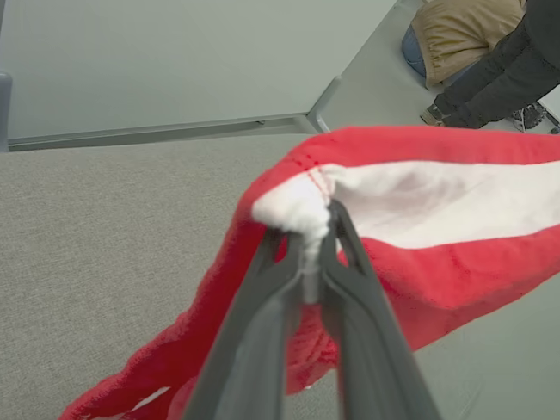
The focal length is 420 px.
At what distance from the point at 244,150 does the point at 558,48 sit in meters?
1.527

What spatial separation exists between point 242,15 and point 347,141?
79.4cm

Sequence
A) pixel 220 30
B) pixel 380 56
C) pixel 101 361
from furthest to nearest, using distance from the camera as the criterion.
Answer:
pixel 380 56
pixel 220 30
pixel 101 361

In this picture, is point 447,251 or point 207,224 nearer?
point 447,251

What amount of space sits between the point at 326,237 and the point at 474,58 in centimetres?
259.1

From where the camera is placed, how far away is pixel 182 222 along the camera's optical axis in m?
0.469

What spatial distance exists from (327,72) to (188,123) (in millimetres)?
427

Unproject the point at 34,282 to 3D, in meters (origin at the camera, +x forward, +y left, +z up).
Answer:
(0.350, 0.201, -0.060)

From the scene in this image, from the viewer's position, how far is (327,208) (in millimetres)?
91

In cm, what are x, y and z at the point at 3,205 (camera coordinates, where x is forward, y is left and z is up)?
(38.2, 25.0, 0.4)

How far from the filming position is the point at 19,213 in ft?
1.256

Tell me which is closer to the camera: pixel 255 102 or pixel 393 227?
pixel 393 227

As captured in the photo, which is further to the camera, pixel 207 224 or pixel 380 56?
pixel 380 56

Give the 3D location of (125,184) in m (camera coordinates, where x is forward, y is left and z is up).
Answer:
(0.467, 0.171, 0.028)

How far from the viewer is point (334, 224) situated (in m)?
0.091

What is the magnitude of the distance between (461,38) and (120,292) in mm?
2472

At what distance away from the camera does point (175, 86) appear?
0.870 meters

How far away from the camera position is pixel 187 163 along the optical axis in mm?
540

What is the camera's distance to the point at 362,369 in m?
0.064

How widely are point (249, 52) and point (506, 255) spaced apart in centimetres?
85.7

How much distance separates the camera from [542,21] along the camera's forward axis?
5.010ft

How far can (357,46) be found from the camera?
1137mm

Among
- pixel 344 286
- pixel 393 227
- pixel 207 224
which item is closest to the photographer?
pixel 344 286
